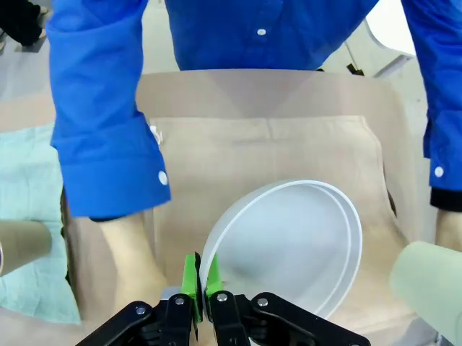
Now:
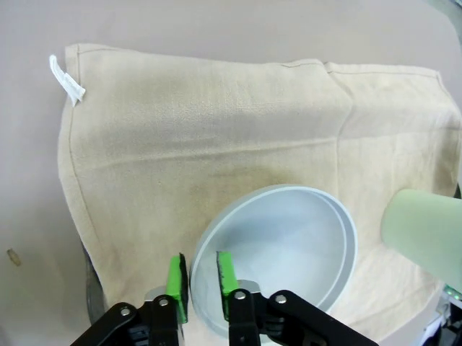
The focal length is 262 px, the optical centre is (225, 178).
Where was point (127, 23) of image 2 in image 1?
[188, 112]
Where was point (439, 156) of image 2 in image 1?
[370, 176]
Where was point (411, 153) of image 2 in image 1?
[342, 174]
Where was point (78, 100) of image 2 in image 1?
[167, 142]
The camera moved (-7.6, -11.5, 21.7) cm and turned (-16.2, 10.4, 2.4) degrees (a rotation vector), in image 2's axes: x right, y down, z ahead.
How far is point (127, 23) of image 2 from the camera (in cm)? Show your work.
Match in image 1: (188, 112)
Lens distortion: too large to triangulate
Depth by eye ≈ 15.4 cm
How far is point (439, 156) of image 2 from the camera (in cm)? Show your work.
Match in image 1: (370, 176)
Lens distortion: too large to triangulate
Depth by eye ≈ 24.4 cm
